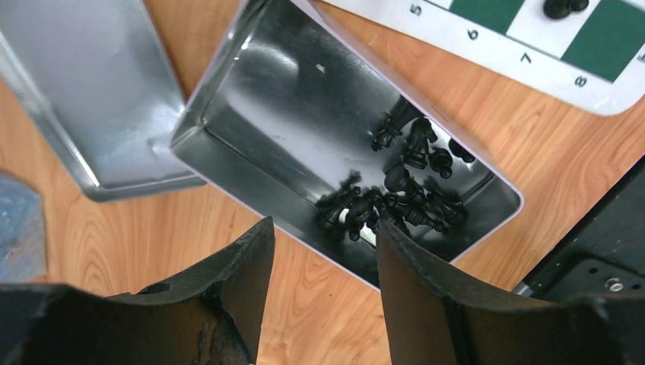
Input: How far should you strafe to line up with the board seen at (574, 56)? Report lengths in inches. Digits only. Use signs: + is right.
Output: 5.8
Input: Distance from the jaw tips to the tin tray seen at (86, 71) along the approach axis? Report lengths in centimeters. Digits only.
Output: 12.3
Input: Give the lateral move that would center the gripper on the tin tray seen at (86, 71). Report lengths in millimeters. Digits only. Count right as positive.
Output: -167
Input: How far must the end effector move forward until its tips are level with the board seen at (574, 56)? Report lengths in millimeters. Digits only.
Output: 101
